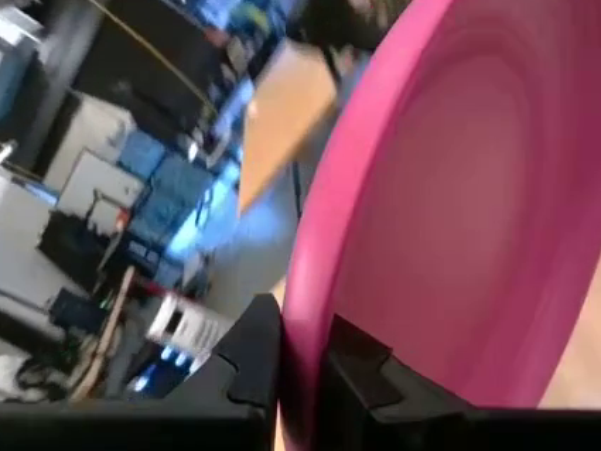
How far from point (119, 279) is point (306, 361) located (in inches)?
176.19

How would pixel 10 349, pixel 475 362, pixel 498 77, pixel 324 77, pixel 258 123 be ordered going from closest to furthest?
1. pixel 498 77
2. pixel 475 362
3. pixel 324 77
4. pixel 258 123
5. pixel 10 349

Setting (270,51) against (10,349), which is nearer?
(10,349)

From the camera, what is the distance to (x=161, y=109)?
4.20 metres

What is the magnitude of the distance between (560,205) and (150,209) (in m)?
4.71

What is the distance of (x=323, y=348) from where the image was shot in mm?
78

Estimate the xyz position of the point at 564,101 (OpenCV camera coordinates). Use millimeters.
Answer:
(97, -46, 184)

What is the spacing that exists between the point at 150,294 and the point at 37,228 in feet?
4.91

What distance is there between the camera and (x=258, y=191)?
2.25m

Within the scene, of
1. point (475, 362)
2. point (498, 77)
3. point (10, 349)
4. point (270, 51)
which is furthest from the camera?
point (270, 51)

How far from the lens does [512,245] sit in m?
0.20

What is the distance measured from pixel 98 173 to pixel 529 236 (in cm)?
476.8

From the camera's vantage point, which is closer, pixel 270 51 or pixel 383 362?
pixel 383 362

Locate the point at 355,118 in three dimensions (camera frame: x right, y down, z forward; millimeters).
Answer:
(10, -20, 87)

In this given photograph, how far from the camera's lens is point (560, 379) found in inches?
19.78

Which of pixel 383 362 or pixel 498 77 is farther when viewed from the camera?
pixel 498 77

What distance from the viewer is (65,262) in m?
4.21

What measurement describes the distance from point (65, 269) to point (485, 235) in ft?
15.33

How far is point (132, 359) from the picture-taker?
11.523 feet

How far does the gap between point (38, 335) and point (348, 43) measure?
12.736 ft

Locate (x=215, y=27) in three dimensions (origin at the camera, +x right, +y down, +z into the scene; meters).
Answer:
(-0.747, -1.727, 3.971)

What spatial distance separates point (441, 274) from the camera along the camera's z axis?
16.0cm

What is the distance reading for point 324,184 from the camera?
86 mm
